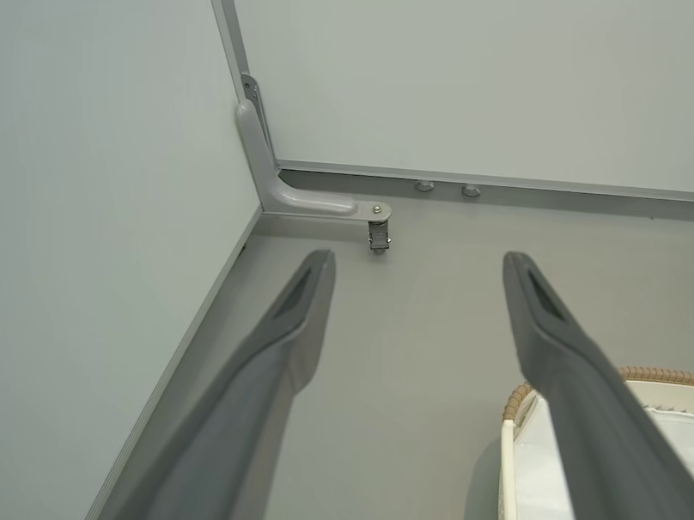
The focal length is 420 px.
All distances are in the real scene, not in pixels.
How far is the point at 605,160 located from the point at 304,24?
1.710 ft

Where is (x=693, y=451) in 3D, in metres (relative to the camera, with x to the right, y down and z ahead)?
(0.359, 0.203, 0.391)

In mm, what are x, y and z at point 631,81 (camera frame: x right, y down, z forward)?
(415, -261, 546)

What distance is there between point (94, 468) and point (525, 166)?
27.11 inches

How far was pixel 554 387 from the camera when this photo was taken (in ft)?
0.24

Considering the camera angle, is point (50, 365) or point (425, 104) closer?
point (50, 365)

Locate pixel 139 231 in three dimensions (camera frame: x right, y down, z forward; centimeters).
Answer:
(-19.4, -2.8, 42.6)

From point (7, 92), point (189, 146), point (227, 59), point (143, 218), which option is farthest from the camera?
point (227, 59)

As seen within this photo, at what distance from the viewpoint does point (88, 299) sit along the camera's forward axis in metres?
0.38

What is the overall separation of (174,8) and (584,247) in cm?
67.1

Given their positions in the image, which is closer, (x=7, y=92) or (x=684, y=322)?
(x=7, y=92)

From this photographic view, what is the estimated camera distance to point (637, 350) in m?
0.53

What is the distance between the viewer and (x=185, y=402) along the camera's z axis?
0.56 m

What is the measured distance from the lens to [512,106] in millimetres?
612

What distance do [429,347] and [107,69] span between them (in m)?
0.47

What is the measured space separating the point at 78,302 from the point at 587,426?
15.49 inches

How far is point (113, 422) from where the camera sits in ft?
1.38

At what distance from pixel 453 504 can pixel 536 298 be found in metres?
0.45

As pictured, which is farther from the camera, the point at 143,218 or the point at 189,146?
the point at 189,146

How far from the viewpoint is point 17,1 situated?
0.28m

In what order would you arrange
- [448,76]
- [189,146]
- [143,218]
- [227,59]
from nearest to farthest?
[143,218]
[189,146]
[227,59]
[448,76]

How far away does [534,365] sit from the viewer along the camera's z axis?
8.1 centimetres

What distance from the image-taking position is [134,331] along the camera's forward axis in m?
0.43
